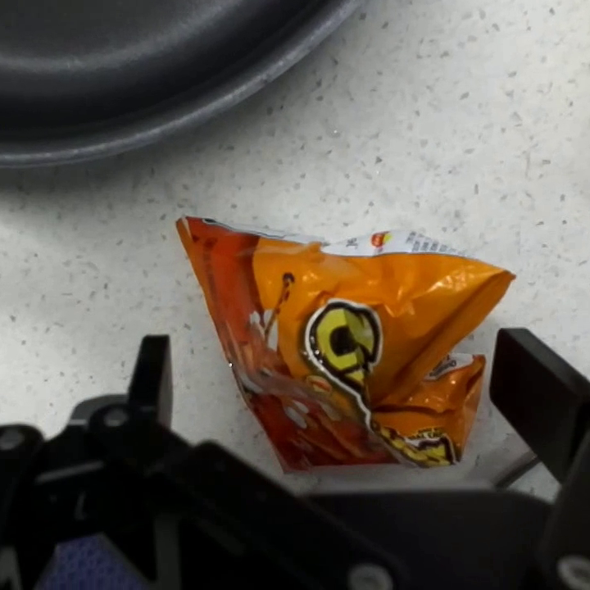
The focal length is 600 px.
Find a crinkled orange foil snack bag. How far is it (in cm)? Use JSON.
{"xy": [343, 316], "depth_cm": 18.7}
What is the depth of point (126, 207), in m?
0.239
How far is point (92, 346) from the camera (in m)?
0.258
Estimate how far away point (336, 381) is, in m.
0.188
